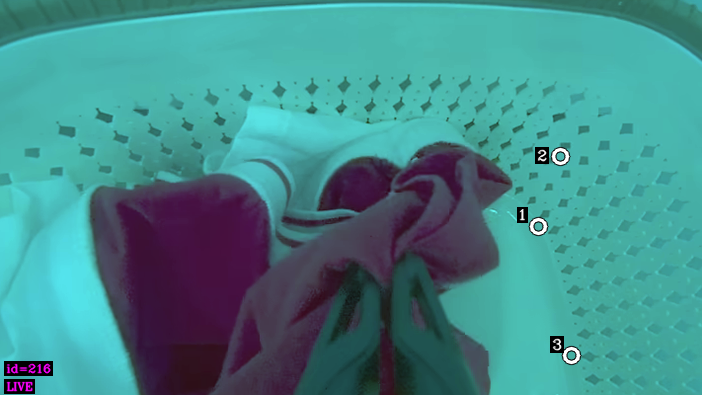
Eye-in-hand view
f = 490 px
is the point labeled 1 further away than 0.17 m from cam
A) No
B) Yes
B)
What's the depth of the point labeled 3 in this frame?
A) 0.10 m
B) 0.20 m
B)
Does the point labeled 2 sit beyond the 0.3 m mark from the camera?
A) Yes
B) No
B)
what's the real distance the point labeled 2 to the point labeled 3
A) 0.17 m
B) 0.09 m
B)
